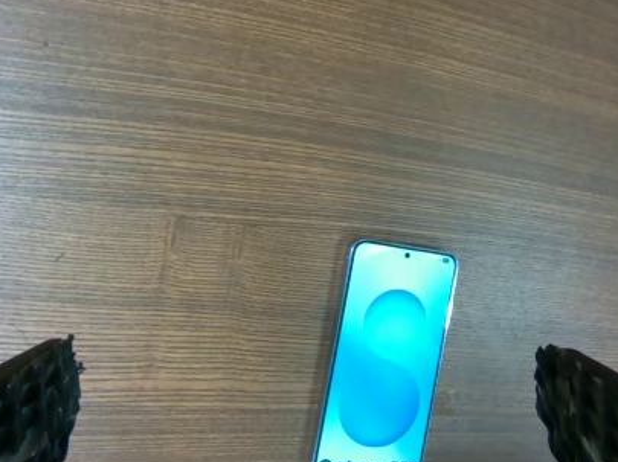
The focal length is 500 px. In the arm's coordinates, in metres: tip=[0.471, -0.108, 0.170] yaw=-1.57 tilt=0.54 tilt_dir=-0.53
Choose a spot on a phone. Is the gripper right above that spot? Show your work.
Phone: pixel (400, 282)
Spot straight below the gripper: (218, 256)
Error right in the image ≈ 0.106 m
Error up in the image ≈ -0.017 m
Image right, in the arm's axes = (cos(yaw), sin(yaw)) = (cos(-1.57), sin(-1.57)) = (0.001, -1.000)
Image up, in the arm's axes = (-sin(yaw), cos(yaw)) = (1.000, 0.001)
Move = error right × image right + error up × image up = 0.106 × (0.001, -1.000) + (-0.017) × (1.000, 0.001) = (-0.017, -0.106) m
New position = tip + move = (0.471, -0.108) + (-0.017, -0.106) = (0.454, -0.214) m
Distance to move = √((-0.017)² + (-0.106)²) = 0.107 m
Lined up (within 0.02 m)? 0.107 ≥ 0.02, so no
